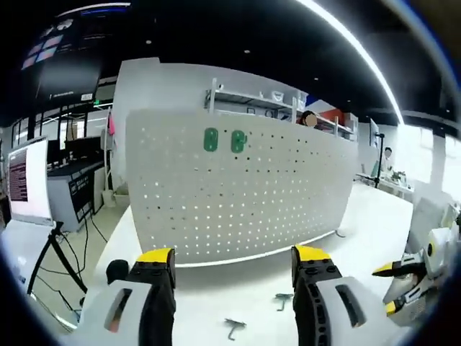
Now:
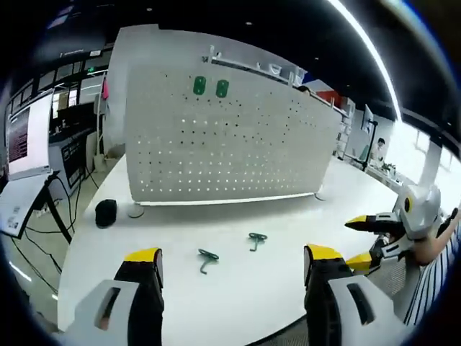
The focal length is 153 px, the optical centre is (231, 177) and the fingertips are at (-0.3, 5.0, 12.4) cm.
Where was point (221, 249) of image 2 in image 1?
[248, 315]
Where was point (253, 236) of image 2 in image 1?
[280, 295]
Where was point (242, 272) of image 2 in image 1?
[271, 334]
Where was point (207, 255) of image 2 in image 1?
[234, 322]
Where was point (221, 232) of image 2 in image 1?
[246, 295]
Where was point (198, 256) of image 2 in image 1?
[225, 323]
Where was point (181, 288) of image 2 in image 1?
out of view
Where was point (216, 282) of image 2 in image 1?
out of view
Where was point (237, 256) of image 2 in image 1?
[264, 319]
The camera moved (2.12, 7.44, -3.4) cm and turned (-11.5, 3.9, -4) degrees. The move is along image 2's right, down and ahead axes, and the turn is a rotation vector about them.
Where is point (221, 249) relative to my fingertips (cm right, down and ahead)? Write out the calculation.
Match in image 1: (248, 315)
Lens distortion: too large to triangulate
Depth ≈ 30.0 cm
Right of the camera ≈ -2.2 cm
Down from the camera ≈ 15.3 cm
Offset = (right, down, depth) - fingertips = (-2.2, 15.3, 30.0) - (-0.3, 5.0, 12.4) = (-1.9, 10.3, 17.6) cm
If I closed now, would that point be between the fingertips? no
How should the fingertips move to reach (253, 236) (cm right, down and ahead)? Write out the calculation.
Match in image 1: (280, 295)
Lens distortion: too large to triangulate
Depth ≈ 33.8 cm
Right of the camera ≈ 5.2 cm
Down from the camera ≈ 13.7 cm
Offset = (right, down, depth) - fingertips = (5.2, 13.7, 33.8) - (-0.3, 5.0, 12.4) = (5.5, 8.7, 21.4) cm
If I closed now, would that point be between the fingertips? no
